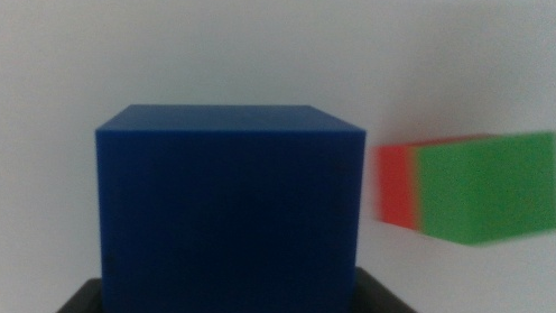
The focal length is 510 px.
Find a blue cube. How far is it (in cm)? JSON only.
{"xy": [226, 237], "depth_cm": 10.5}
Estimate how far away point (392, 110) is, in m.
0.325
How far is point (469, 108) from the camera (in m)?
0.330
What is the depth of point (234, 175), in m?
0.103
